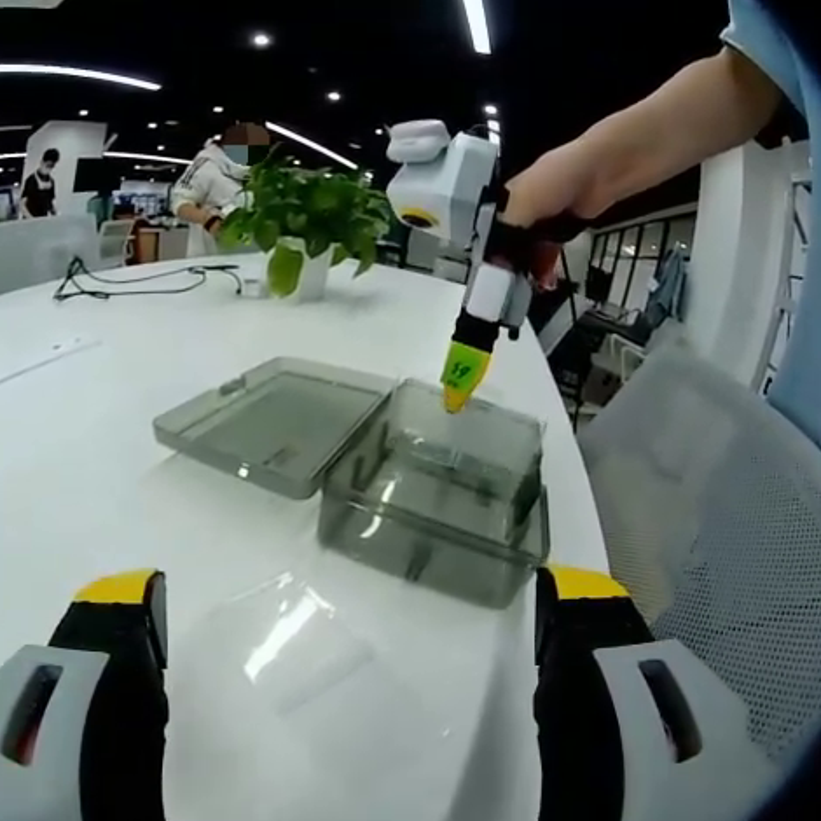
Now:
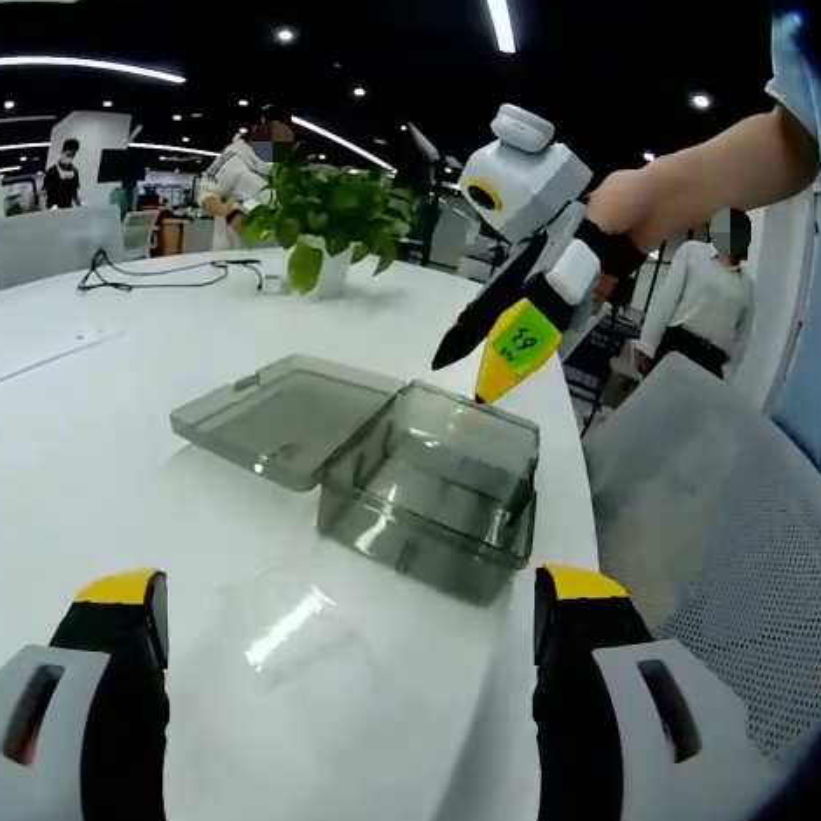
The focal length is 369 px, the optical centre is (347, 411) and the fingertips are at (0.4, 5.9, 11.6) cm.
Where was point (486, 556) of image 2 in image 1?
[497, 555]
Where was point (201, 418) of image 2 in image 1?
[186, 425]
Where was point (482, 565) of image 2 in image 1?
[494, 565]
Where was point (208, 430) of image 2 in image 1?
[194, 438]
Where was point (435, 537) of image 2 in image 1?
[442, 538]
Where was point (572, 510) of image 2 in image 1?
[578, 506]
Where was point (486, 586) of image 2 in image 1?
[500, 587]
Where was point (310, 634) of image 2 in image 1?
[312, 644]
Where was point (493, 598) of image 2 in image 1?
[509, 599]
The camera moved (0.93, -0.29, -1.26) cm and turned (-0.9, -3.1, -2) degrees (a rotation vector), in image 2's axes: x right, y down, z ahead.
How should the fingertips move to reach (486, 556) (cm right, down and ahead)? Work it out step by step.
Same point in image 1: (497, 555)
Lens distortion: too large to triangulate
Depth by eye ~ 15.7 cm
Right of the camera ~ 6.6 cm
Down from the camera ~ 6.9 cm
Offset = (right, down, depth) - fingertips = (6.6, 6.9, 15.7) - (0.4, 5.9, 11.6) = (6.2, 1.0, 4.1) cm
Between the fingers? no
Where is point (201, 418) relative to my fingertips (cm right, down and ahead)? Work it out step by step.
Same point in image 1: (186, 425)
Lens distortion: small
With the camera's turn undone = (186, 425) rotated by (0.9, 3.1, 2) degrees = (209, 414)
Shift in x = 209 - 201 = 8 px, too small to triangulate
Depth by eye ~ 24.2 cm
Right of the camera ~ -10.1 cm
Down from the camera ~ 0.4 cm
Offset = (right, down, depth) - fingertips = (-10.1, 0.4, 24.2) - (0.4, 5.9, 11.6) = (-10.5, -5.5, 12.6) cm
Between the fingers? no
